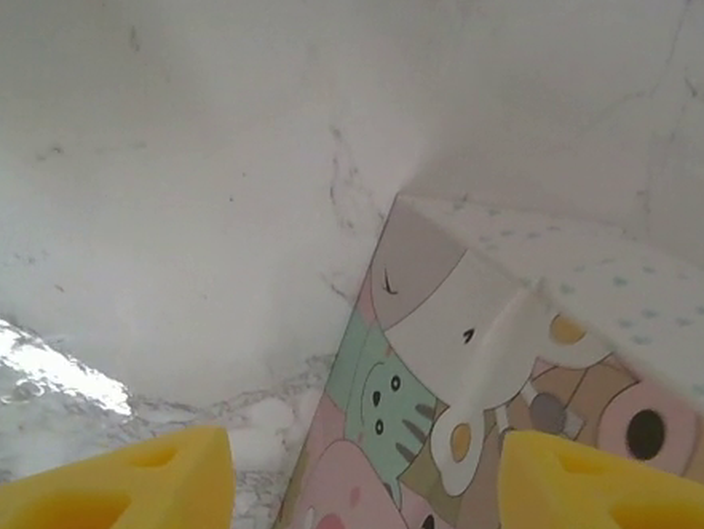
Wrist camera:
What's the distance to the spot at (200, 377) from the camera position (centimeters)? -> 16.8
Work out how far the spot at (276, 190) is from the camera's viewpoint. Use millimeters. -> 153
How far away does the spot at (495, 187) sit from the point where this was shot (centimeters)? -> 19.1
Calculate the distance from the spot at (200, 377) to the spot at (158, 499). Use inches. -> 4.0
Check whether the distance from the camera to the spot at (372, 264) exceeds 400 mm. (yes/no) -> no
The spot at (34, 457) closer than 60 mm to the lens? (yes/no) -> no
